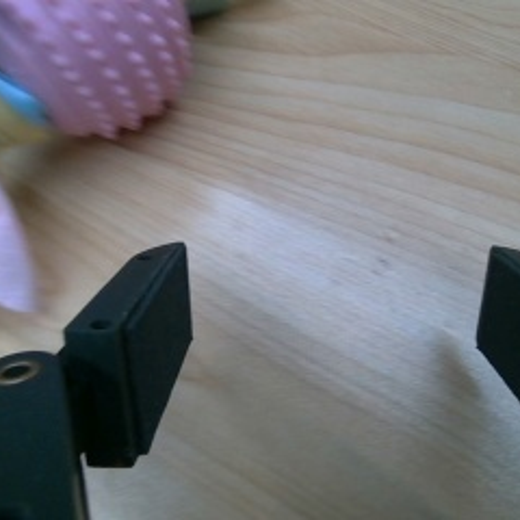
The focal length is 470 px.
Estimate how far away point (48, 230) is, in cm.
13.5
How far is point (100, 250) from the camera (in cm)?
13.1
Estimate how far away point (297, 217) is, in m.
0.132
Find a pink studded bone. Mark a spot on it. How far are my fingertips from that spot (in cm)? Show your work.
Where the fingertips would meet: pixel (333, 287), depth: about 11.2 cm
Pink studded bone: pixel (94, 53), depth: about 11.2 cm
Forward = object depth - fingertip depth = 11.2 - 11.2 = 0.0 cm
Right of the fingertips: about -5.7 cm
Down from the fingertips: about -5.6 cm
Total distance = sqrt(forward^2 + right^2 + down^2) = sqrt(0.0^2 + (-5.7)^2 + (-5.6)^2) = 8.0 cm
